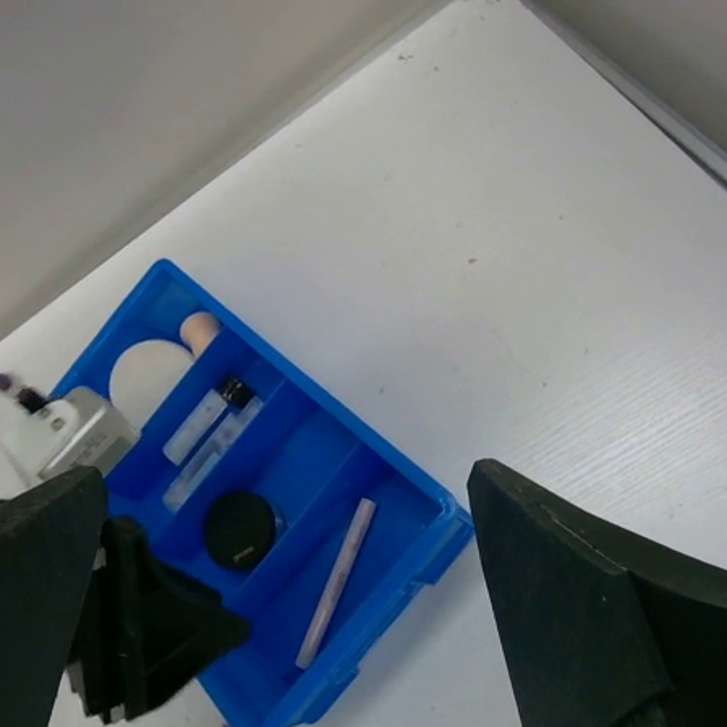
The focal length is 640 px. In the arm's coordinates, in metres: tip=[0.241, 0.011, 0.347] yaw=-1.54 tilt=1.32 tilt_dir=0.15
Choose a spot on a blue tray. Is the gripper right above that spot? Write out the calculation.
Blue tray: at (306, 454)
Going straight down, the gripper lands at: (528, 600)
Offset right in the image ≈ -0.152 m
Offset up in the image ≈ 0.122 m
Image right, in the arm's axes = (cos(yaw), sin(yaw)) = (cos(-1.54), sin(-1.54)) = (0.031, -1.000)
Image up, in the arm's axes = (-sin(yaw), cos(yaw)) = (1.000, 0.031)
Move = offset right × image right + offset up × image up = -0.152 × (0.031, -1.000) + 0.122 × (1.000, 0.031) = (0.117, 0.156) m
Goal = tip + move = (0.241, 0.011) + (0.117, 0.156) = (0.358, 0.167) m
Distance to move = √(0.117² + 0.156²) = 0.195 m
Lined up (within 0.02 m)? 0.195 ≥ 0.02, so no
